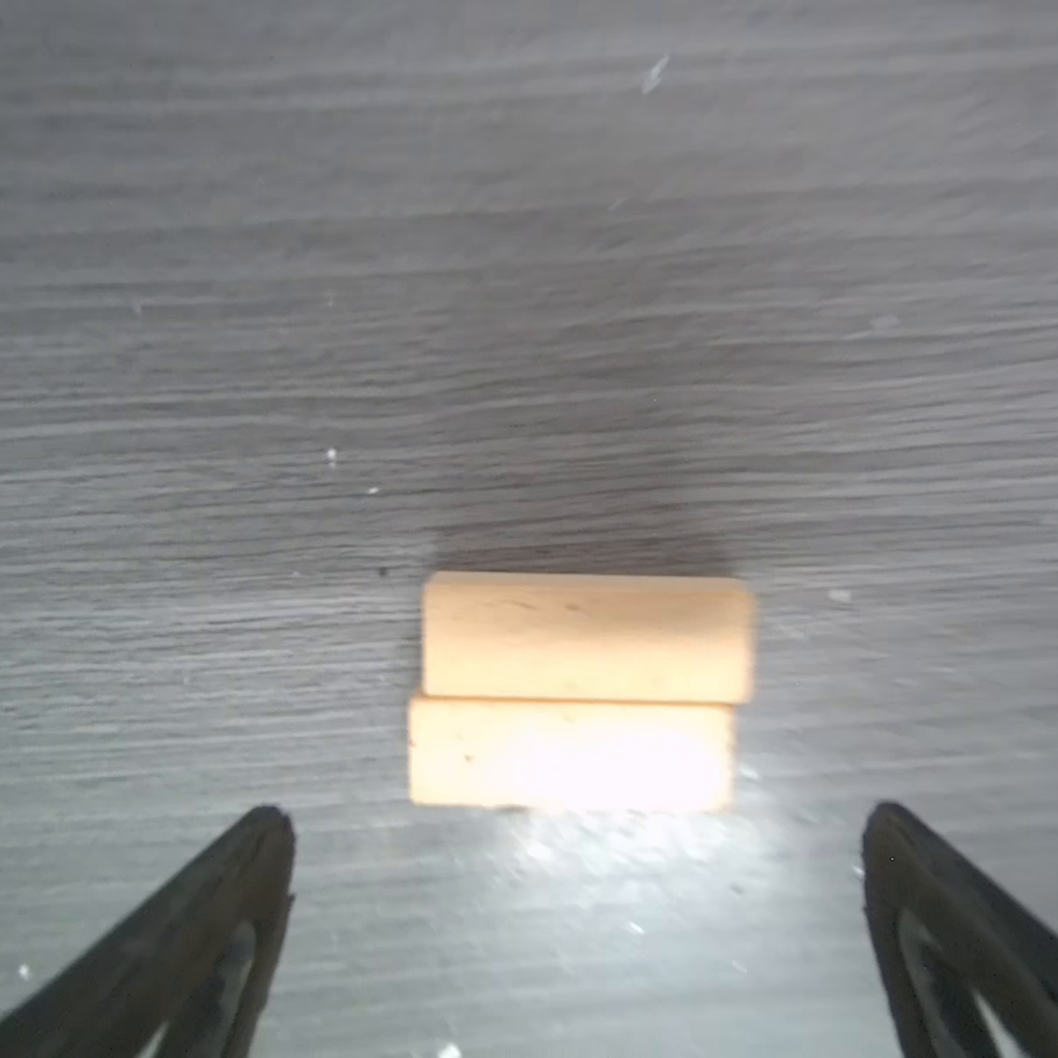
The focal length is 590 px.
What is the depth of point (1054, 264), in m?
0.143
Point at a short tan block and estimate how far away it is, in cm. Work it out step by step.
Pixel: (493, 755)
Edge pixels: (409, 749), (731, 759)
Apparent size = √((731 - 409)² + (759 - 749)²) = 322 px
Physical size ≈ 7.4 cm
Distance from the camera = focal length · physical size / apparent size = 590 · 7.4 / 322 = 13.6 cm
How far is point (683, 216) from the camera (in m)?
0.142
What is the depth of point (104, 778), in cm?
15.3
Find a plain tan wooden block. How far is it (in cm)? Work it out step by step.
Pixel: (563, 637)
Edge pixels: (423, 634), (753, 641)
Apparent size = √((753 - 423)² + (641 - 634)²) = 330 px
Physical size ≈ 7.5 cm
Distance from the camera = focal length · physical size / apparent size = 590 · 7.5 / 330 = 13.4 cm
